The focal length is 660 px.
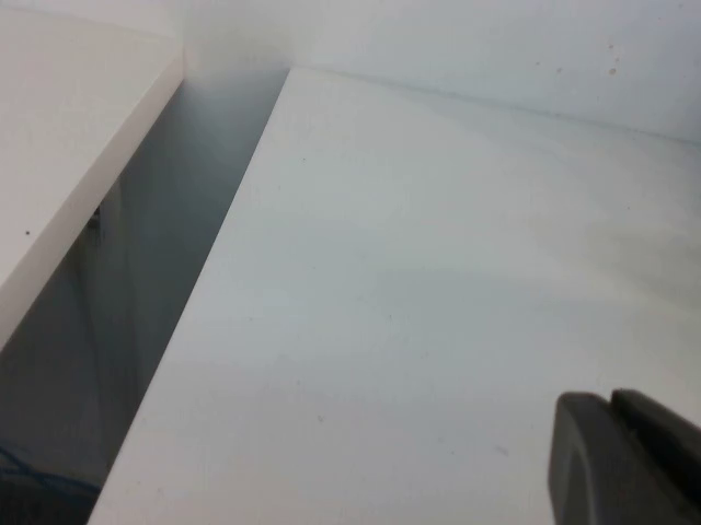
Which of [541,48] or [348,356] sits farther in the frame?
[541,48]

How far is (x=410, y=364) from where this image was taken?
0.322 metres

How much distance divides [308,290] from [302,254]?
0.100 ft

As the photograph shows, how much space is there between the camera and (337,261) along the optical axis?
1.224ft

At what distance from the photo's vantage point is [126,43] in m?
0.543

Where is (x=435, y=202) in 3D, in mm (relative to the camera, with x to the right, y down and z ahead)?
(59, -46, 439)

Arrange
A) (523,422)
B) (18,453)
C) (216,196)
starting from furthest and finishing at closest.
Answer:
(18,453), (216,196), (523,422)

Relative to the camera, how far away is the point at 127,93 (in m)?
0.481

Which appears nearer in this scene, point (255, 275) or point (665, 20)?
point (255, 275)

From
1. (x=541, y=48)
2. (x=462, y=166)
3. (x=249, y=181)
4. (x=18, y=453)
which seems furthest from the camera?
(x=18, y=453)

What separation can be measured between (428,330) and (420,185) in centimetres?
14.2

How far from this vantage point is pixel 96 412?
0.787 m

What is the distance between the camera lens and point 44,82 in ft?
1.548

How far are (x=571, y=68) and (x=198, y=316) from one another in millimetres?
399

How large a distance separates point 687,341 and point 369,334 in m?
0.182

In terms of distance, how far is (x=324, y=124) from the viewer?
49.7cm

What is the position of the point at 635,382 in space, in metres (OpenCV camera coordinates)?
(0.147, 0.057, 0.339)

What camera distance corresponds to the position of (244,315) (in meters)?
0.327

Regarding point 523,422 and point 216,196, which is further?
point 216,196

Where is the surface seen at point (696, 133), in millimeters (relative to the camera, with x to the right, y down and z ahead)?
(307, -121, 586)

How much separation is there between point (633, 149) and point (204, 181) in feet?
1.277

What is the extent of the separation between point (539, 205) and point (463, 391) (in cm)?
19.4

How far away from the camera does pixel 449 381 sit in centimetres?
31.8
